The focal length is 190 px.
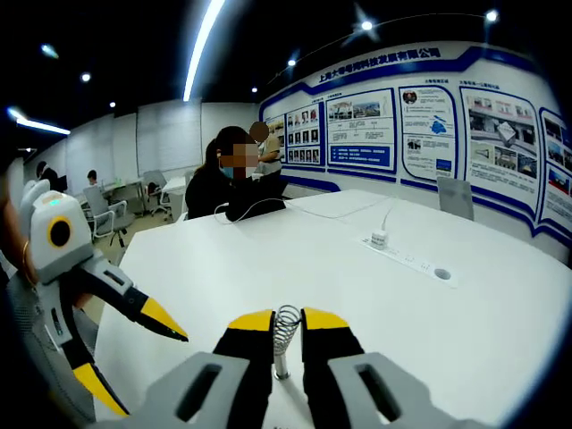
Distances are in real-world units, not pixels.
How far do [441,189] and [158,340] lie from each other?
142.4cm

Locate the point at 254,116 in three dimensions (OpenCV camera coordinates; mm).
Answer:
(-919, -2732, 4327)

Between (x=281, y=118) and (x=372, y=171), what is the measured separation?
2372 millimetres

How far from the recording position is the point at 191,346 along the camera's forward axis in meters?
0.171

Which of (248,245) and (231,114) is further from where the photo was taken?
(231,114)

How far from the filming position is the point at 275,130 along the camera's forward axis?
12.483 ft

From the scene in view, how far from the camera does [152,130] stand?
3.052 metres

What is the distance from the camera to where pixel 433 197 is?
5.176ft

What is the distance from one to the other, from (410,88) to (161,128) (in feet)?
15.353

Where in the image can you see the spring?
[287,326]

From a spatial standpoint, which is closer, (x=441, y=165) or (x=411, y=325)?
(x=411, y=325)

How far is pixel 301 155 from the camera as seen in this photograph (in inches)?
129.45

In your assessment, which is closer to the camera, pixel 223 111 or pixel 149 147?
pixel 149 147

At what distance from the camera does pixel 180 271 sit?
32.8 centimetres

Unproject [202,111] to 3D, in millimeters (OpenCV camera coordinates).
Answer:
(-2084, -2630, 3599)

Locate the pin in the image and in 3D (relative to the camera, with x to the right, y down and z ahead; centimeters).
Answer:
[281,366], at (-0.7, 13.2, 13.2)

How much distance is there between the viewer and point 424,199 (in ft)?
5.526

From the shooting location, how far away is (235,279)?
0.316 meters

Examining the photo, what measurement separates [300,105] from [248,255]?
3.349m
